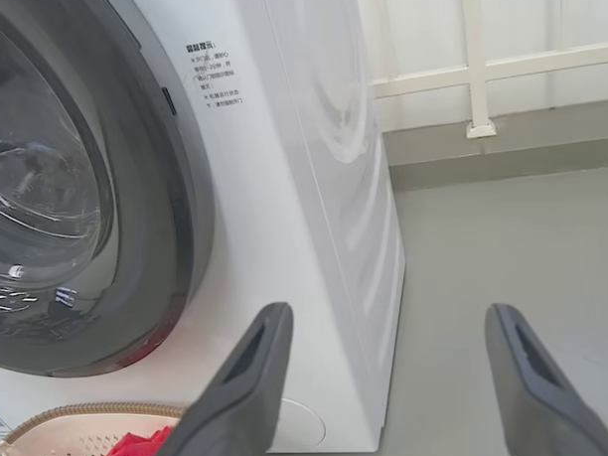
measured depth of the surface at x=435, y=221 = 0.992 m
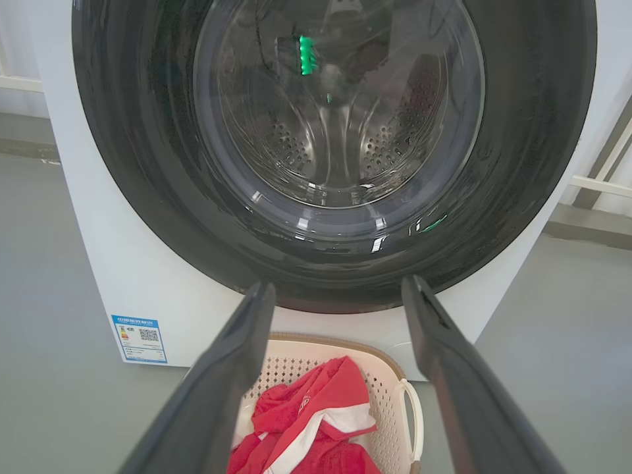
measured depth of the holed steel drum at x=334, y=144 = 0.361 m
